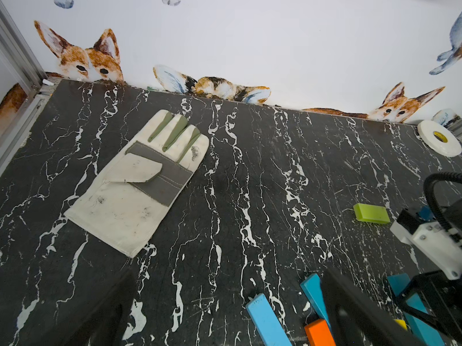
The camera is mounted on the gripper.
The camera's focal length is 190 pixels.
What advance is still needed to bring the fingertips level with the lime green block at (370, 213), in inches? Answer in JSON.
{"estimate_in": 9.3}
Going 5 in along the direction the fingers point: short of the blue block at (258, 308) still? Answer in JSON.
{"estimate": false}
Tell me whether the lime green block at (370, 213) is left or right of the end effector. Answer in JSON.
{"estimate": "right"}
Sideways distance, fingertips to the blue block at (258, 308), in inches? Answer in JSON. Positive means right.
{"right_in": 1.6}
